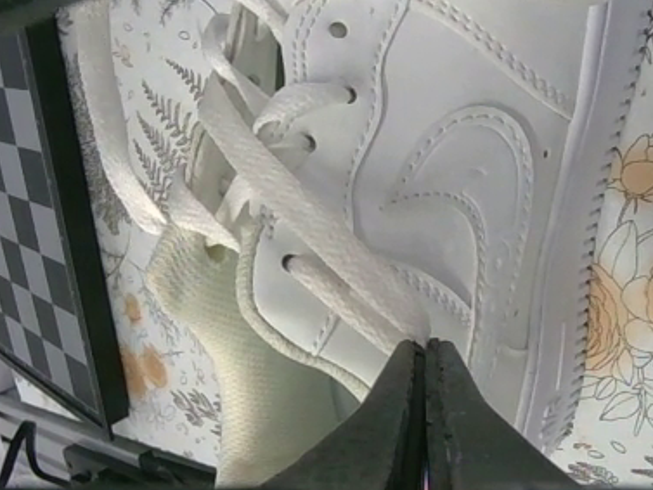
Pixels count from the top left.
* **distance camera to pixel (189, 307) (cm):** 18.1
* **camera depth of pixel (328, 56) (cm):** 16.7
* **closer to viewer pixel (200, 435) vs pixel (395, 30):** pixel (395, 30)
